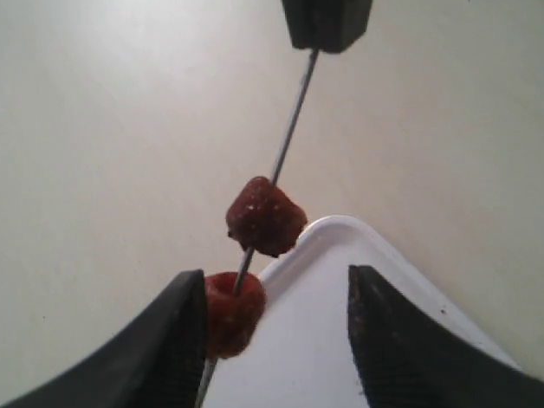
farther one between the surface at x=33, y=29 and the surface at x=185, y=228: The surface at x=33, y=29.
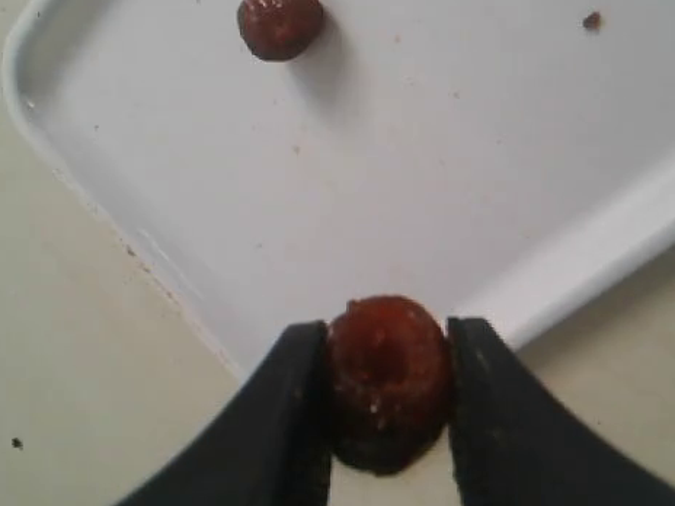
farther one between the surface at x=266, y=181 and the surface at x=661, y=47: The surface at x=266, y=181.
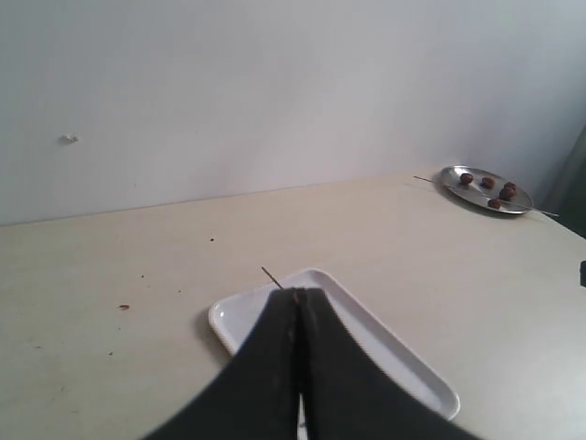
farther one between the surface at x=61, y=383 and the surface at x=81, y=122: The surface at x=81, y=122.
